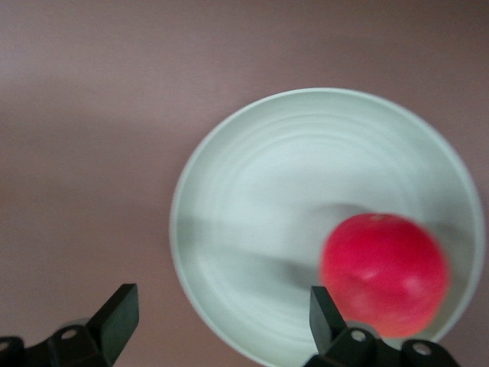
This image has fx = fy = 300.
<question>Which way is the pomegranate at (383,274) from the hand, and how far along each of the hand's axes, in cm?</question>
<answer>Right: 9.1 centimeters; up: 0.6 centimeters; forward: 0.7 centimeters.</answer>
